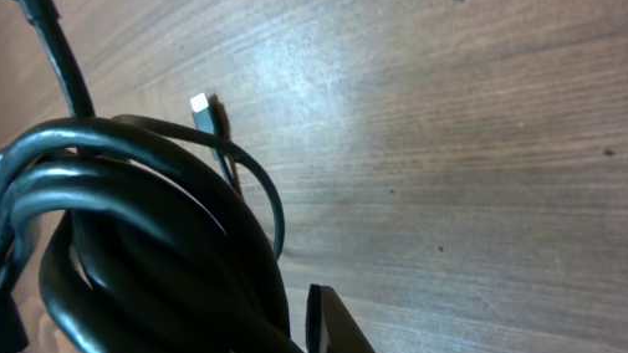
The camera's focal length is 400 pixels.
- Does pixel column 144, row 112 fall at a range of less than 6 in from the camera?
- No
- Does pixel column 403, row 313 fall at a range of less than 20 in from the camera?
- Yes
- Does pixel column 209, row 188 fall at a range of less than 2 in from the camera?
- No
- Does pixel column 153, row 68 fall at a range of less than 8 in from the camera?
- No
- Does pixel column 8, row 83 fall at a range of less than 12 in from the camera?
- No
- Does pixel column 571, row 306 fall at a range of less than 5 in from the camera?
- No
